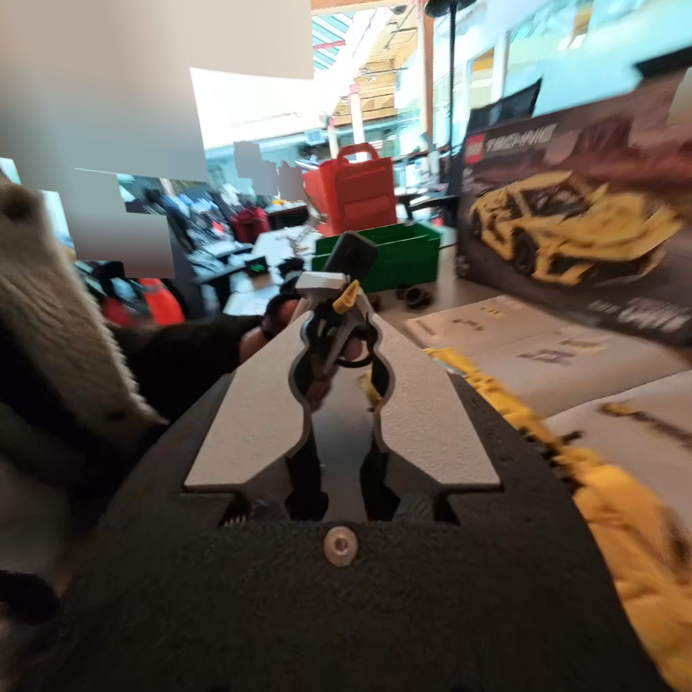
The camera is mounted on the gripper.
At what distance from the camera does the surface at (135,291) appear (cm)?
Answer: 329.5 cm
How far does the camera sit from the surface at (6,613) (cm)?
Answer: 18.7 cm
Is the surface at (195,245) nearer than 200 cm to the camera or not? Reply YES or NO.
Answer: NO
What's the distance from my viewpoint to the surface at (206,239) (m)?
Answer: 4.638 m
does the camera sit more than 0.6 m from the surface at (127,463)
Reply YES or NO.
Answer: NO
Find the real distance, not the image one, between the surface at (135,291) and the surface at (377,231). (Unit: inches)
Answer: 139.7 in
